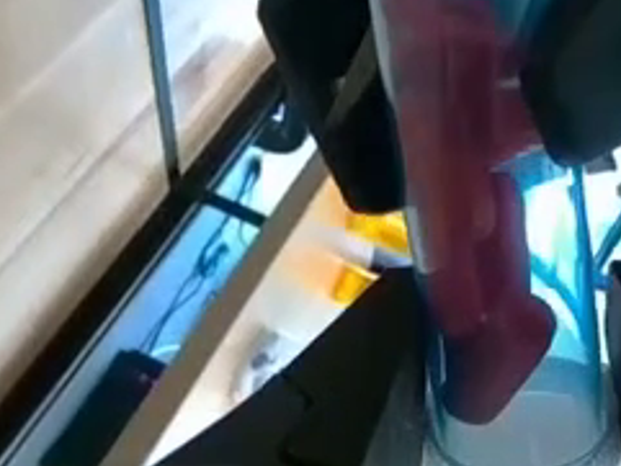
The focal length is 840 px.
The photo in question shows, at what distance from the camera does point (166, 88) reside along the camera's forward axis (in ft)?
1.70

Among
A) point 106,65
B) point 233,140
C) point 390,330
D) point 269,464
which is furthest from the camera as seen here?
point 233,140

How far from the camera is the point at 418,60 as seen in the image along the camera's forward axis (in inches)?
3.51

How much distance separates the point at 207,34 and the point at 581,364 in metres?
0.48

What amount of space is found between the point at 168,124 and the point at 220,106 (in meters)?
0.07

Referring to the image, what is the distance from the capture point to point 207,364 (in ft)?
0.99

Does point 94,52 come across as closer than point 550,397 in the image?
No

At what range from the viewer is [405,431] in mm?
84

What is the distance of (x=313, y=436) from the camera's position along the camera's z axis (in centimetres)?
6.6

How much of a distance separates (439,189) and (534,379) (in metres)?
0.02

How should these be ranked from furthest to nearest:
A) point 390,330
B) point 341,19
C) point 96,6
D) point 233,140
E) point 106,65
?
point 233,140, point 106,65, point 96,6, point 341,19, point 390,330

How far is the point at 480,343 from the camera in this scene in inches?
3.60

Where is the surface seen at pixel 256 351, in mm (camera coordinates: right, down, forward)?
(-20, 47, 350)

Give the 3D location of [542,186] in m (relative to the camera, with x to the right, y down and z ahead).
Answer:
(0.026, -0.005, 0.092)

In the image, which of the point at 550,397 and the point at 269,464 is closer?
the point at 269,464

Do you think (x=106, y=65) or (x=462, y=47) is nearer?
(x=462, y=47)

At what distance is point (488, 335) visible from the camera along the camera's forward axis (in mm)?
91

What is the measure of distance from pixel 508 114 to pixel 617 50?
17 mm

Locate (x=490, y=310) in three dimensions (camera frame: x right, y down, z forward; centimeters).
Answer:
(2.0, 0.8, 9.1)

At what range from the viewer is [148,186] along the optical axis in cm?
55.8

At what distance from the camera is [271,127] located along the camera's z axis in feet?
2.16
